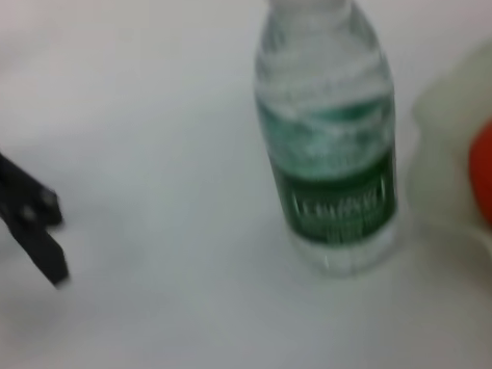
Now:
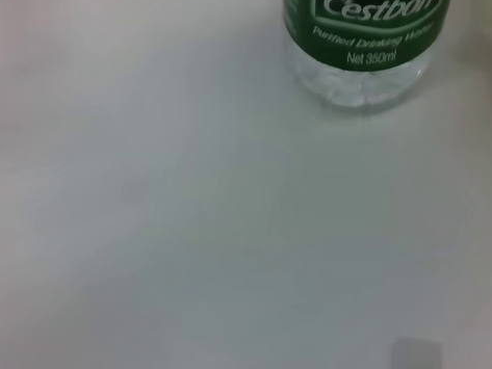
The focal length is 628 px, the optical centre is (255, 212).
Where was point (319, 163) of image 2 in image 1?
[325, 318]
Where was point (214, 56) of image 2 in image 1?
[239, 248]
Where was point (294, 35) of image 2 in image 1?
[293, 229]
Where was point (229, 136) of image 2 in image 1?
[254, 306]
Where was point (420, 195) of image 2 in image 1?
[405, 334]
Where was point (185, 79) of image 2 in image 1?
[219, 268]
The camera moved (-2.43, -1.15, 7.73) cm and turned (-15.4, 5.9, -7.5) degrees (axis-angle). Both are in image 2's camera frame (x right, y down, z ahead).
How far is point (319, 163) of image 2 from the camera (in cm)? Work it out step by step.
In image 1: (325, 318)
Lens distortion: small
Corrected for the turn = (325, 318) rotated by (15.4, -5.9, 7.5) degrees = (256, 152)
Shift in x = 256 - 319 = -63 px
Pixels from centre = 256 - 255 = 1 px
Depth = (focal length * move right - pixels from centre * move ahead) / shift = (628 * (-2.43) - 1 * 7.73) / (-63) = (-1526.04 - 7.73) / (-63) = -1533.77 / (-63) = 24.3 cm
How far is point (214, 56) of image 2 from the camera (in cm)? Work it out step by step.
In image 1: (239, 248)
Lens distortion: small
Corrected for the turn = (239, 248) rotated by (15.4, -5.9, 7.5) degrees = (179, 70)
Shift in x = 179 - 214 = -35 px
Pixels from centre = 179 - 255 = -76 px
Depth = (focal length * move right - pixels from centre * move ahead) / shift = (628 * (-2.43) - (-76) * 7.73) / (-35) = (-1526.04 - (-587.48)) / (-35) = -938.56 / (-35) = 26.8 cm
